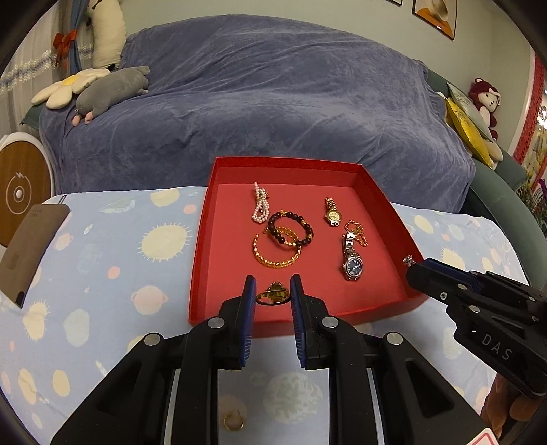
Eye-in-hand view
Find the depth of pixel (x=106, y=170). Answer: Approximately 0.637m
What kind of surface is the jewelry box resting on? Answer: It rests on a table covered with a pale blue cloth that has a light floral or spotted pattern.
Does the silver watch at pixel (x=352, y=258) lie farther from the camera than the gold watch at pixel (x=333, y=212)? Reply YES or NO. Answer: NO
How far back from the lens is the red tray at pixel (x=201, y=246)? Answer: Approximately 0.200m
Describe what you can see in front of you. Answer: A red open box holding watches, bracelets and other jewelry sits on a table with a patterned cloth, and my black gripper is holding a small gold-colored item over its front edge. Another small item lies on the cloth near the front, and a flat brown object is on the left. Behind the table is a sofa draped in a gray-blue cover, with stuffed toys and cushions at its ends.
